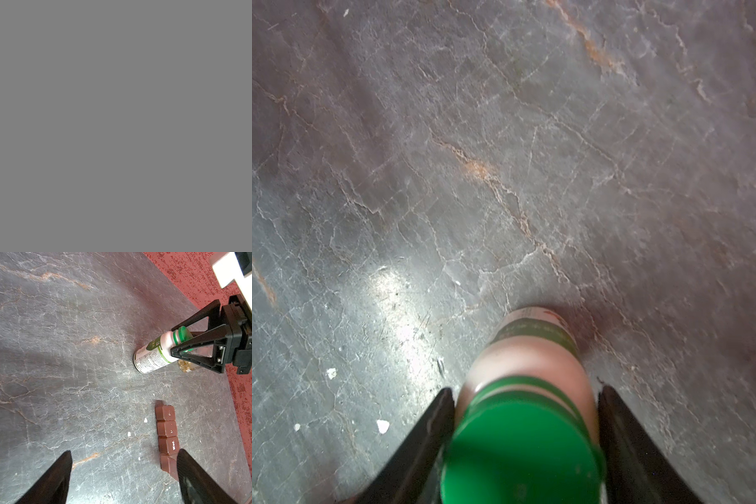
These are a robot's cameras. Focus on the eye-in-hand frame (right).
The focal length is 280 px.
### How far from the camera would you say the green cap at (520, 450) is? Answer in mm. Leave out the unit.
72

### Compute the depth of the point at (315, 421) in camera coordinates. Answer in mm. Leave out the unit.
205

### From where the camera is, is the point at (518, 200) the more distant one compared to the point at (304, 366)?
Nope

### I'd like the distance from the camera to the point at (715, 445). Answer in mm. Leave out the unit.
157

### Quick one: depth of the point at (374, 440)? Answer in mm. Leave out the unit.
197

### What's the 3D distance the green cap at (520, 450) to the point at (715, 445)? Answer in mm. Leave out the unit.
157

### How far does the camera sit from the point at (713, 89)? Answer in mm. Leave out the unit.
158

